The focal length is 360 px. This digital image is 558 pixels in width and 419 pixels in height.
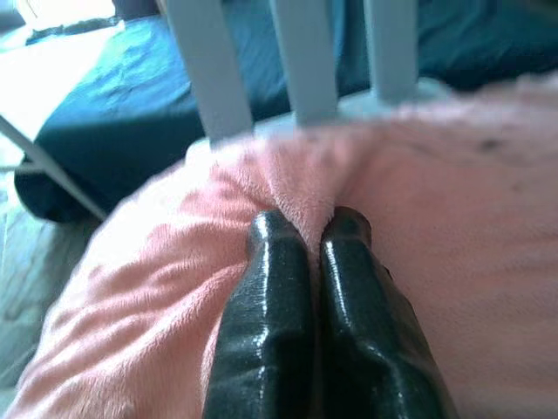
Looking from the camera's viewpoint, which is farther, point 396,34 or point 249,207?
point 396,34

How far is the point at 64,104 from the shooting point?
27.08 inches

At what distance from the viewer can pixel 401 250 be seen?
0.104 metres

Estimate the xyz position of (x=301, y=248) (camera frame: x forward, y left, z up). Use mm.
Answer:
(74, -4, -8)

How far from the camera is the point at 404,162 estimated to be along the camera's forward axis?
13.1cm

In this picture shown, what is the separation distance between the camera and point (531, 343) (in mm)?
82

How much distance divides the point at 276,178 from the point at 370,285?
0.195 ft

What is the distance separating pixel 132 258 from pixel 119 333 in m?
0.030

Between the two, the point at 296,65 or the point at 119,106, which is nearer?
the point at 296,65

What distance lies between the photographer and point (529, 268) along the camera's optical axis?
9.3 centimetres

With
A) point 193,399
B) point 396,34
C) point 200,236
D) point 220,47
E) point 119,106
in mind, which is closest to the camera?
point 193,399

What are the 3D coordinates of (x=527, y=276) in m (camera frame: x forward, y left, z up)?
(0.091, -0.062, -0.017)

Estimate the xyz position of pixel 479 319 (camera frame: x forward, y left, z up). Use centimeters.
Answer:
(8.5, -4.7, -2.6)

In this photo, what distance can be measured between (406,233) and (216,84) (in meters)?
0.268

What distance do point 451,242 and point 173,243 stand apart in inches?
3.39

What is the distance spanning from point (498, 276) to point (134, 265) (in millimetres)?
108

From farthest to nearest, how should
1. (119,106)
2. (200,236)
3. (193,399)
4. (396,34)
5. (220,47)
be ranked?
(119,106) → (396,34) → (220,47) → (200,236) → (193,399)

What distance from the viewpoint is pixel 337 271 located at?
0.066 m

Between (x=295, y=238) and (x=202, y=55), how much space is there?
10.93 inches

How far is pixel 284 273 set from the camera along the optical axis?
66 millimetres

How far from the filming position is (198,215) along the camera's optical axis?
124mm

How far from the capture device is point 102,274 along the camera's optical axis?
0.127 meters

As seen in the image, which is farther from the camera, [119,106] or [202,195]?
[119,106]
